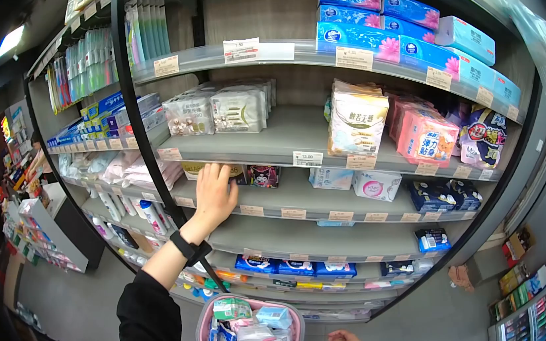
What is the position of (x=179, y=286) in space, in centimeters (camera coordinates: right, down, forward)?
(-72.4, 87.2, 124.0)

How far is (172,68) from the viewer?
288 millimetres

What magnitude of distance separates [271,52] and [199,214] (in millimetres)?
325

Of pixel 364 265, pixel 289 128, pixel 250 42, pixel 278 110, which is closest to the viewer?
pixel 250 42

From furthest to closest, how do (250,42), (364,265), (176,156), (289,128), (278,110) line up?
(364,265), (278,110), (289,128), (176,156), (250,42)

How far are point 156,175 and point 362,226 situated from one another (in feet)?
2.06

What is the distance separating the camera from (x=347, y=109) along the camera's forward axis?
296 millimetres

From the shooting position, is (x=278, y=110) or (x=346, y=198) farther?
(x=278, y=110)

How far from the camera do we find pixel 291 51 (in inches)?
10.01

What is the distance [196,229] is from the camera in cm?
37.0

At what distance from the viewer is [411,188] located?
0.44 m

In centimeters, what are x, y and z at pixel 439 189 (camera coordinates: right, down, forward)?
(44.1, 4.9, 40.7)

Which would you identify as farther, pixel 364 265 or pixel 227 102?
pixel 364 265

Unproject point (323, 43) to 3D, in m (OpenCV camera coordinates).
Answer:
(0.072, -0.192, 0.257)

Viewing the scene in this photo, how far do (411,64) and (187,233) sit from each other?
50.2 cm

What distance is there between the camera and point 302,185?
20.59 inches

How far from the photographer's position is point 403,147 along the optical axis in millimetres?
344

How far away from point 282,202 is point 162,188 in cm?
29.6

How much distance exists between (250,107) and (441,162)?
0.41 m

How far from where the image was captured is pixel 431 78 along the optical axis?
0.23 metres

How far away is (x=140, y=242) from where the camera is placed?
83.6 centimetres

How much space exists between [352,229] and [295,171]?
28.0 cm
